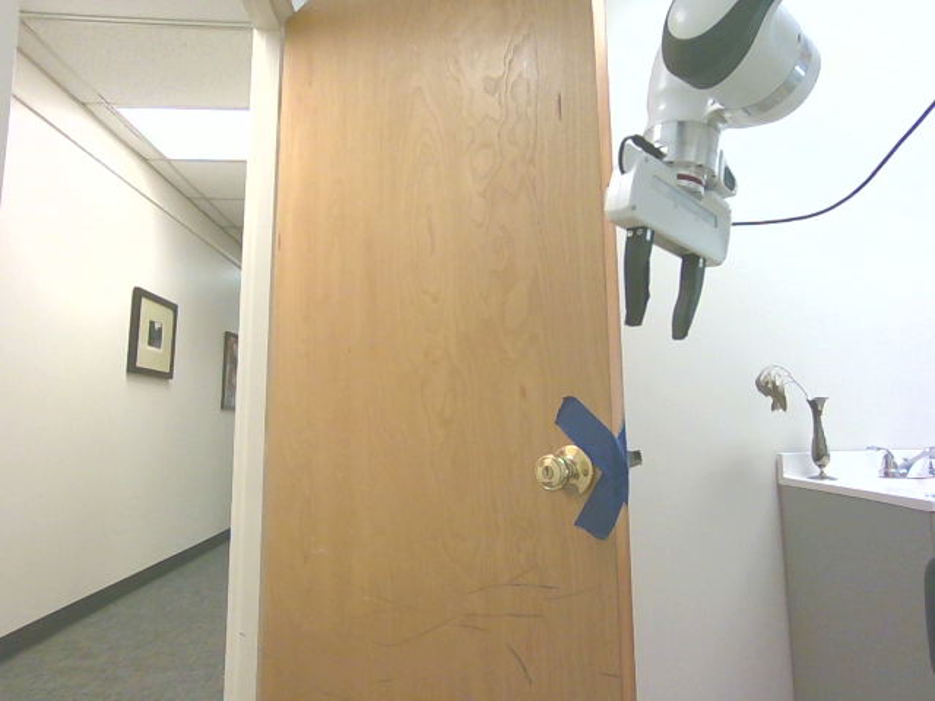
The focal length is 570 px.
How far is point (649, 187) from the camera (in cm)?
59.3
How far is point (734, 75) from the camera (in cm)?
53.4
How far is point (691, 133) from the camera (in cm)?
61.1
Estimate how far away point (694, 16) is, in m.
0.51
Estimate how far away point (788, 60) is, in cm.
54.0
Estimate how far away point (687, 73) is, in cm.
54.0
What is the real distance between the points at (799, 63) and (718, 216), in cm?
17.5
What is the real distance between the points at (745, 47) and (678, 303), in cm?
26.5
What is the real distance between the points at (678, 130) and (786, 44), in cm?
11.9
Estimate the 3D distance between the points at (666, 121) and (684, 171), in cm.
5.9
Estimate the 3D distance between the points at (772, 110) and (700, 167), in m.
0.08
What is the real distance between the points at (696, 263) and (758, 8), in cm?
25.8
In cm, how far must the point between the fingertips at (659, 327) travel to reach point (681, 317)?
4.4
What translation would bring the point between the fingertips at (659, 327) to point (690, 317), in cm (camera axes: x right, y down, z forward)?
4.1, -1.2, 1.8
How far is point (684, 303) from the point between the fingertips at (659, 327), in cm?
5.4
